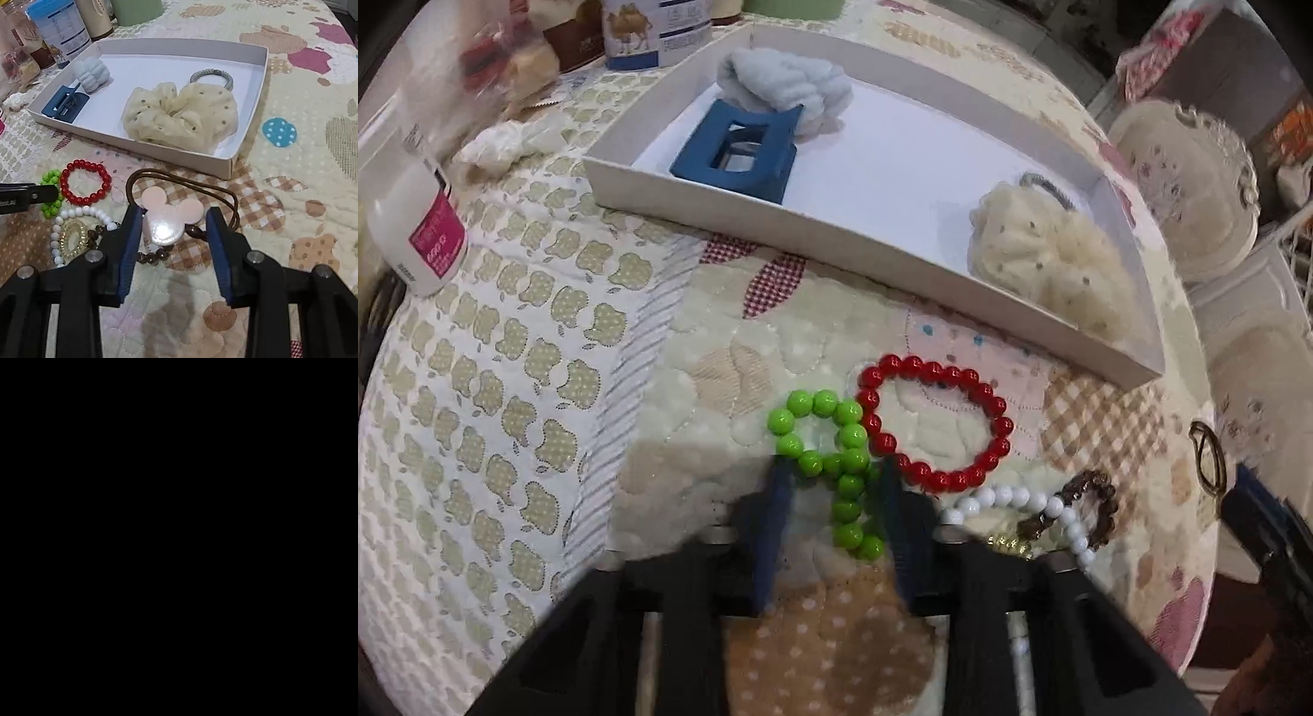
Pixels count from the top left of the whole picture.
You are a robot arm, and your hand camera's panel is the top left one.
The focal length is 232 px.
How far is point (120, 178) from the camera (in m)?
0.246
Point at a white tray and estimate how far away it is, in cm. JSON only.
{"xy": [156, 67], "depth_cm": 36.2}
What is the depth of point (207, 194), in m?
0.214
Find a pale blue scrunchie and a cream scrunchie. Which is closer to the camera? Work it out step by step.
Pale blue scrunchie: pixel (91, 76), depth ≈ 33.8 cm
Cream scrunchie: pixel (182, 117), depth ≈ 23.0 cm
Comparison: 23.0 < 33.8
Answer: cream scrunchie
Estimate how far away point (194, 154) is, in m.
0.202
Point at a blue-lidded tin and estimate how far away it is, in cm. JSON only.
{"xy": [59, 23], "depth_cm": 37.8}
